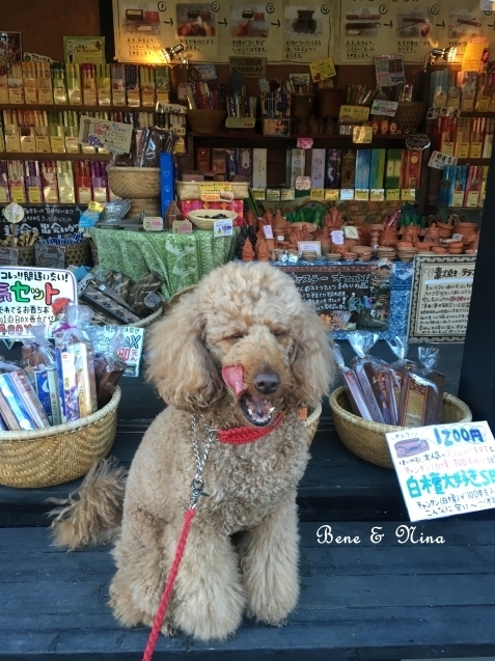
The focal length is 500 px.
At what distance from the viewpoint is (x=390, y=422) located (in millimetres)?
2141

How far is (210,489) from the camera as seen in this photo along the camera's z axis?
140 centimetres

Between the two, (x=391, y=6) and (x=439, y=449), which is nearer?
(x=439, y=449)

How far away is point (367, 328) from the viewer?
3561 mm

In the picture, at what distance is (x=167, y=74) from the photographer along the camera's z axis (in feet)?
17.1

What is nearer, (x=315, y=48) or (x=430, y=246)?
(x=430, y=246)

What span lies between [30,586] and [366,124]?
16.8ft

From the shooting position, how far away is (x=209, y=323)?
134 cm

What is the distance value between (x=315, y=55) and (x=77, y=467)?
16.5ft

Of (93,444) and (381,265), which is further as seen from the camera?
(381,265)

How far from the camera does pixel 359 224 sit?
3.89m

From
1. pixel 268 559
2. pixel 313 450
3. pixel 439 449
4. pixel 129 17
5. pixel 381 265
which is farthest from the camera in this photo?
pixel 129 17

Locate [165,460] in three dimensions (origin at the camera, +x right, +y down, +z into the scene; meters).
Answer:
(-0.24, 0.38, 1.48)

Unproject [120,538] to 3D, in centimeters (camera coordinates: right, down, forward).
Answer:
(-42, 68, 165)

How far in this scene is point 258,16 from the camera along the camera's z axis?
519cm

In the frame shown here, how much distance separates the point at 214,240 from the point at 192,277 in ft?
1.02

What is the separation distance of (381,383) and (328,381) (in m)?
0.82

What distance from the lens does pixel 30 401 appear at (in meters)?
1.92

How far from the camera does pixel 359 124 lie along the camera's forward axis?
208 inches

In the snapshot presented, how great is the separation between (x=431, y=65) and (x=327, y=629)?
218 inches

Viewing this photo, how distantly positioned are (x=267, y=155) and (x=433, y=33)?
2118mm

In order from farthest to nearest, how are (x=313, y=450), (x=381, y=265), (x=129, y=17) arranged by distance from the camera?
(x=129, y=17) → (x=381, y=265) → (x=313, y=450)

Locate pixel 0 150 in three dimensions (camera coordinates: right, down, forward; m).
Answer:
(-2.64, -1.92, 5.35)
